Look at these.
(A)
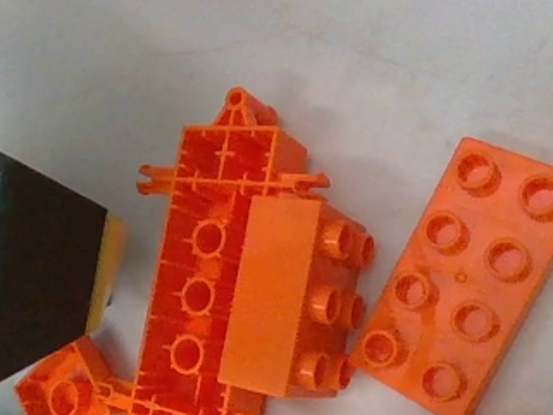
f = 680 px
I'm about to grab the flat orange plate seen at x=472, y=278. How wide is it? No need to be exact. About 3 centimeters.
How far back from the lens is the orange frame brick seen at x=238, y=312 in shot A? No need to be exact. 17 centimeters.
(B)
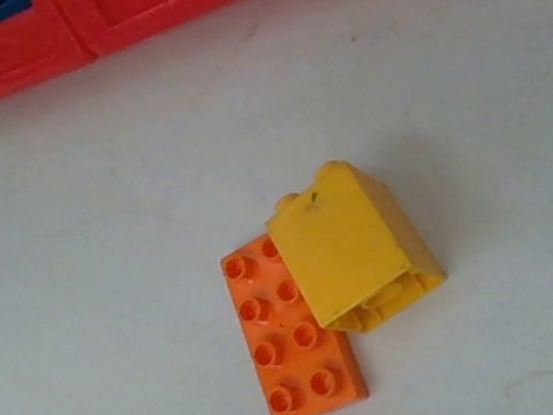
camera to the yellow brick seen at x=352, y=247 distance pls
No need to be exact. The camera is 19 centimeters from the yellow brick seen at x=352, y=247.
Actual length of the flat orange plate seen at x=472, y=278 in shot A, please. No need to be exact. Roughly 6 centimeters.
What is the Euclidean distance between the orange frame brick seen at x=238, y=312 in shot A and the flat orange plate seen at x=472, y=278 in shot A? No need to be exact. Somewhere around 6 centimeters.
